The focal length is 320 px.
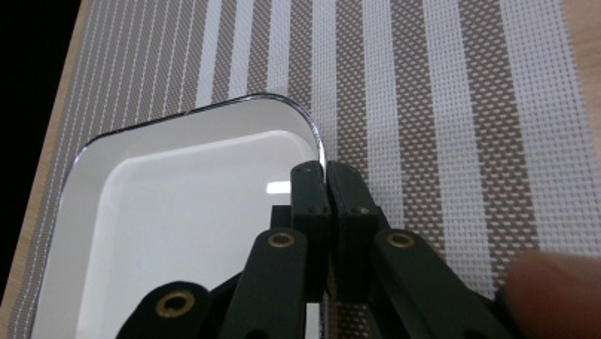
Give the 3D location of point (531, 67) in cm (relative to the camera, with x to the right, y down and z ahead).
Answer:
(6.8, -3.0, 9.6)

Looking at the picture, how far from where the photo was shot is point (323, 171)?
0.09 metres

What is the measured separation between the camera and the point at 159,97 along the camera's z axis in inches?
7.31

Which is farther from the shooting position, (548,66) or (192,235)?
(192,235)

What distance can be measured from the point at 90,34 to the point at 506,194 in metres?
0.30

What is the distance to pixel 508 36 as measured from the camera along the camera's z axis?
0.10 m

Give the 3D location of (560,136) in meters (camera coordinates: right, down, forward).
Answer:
(0.071, -0.009, 0.088)

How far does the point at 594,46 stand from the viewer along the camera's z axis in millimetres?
89

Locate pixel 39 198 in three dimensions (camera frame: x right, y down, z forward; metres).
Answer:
(-0.191, 0.021, 0.232)

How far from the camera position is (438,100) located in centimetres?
10.7

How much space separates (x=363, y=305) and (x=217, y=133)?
0.09 meters

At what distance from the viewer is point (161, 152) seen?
168mm

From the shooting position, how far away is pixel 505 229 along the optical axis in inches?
3.52

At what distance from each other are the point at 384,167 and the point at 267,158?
4.2 cm

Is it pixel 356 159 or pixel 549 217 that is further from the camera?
pixel 356 159

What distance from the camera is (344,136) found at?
0.12m

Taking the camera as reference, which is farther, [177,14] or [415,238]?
[177,14]

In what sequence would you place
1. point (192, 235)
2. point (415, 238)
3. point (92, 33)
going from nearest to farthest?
point (415, 238) → point (192, 235) → point (92, 33)

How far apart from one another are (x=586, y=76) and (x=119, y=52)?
25.1 centimetres

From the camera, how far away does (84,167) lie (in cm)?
17.6

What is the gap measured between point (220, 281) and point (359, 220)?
66 mm

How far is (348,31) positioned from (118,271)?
0.524ft

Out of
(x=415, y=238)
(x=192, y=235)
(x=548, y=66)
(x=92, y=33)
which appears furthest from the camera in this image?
(x=92, y=33)
